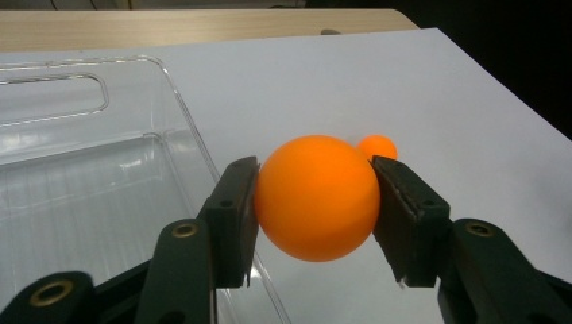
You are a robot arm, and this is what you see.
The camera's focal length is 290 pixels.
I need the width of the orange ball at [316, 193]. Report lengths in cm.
3.3 centimeters
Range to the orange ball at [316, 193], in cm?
6.9 centimeters
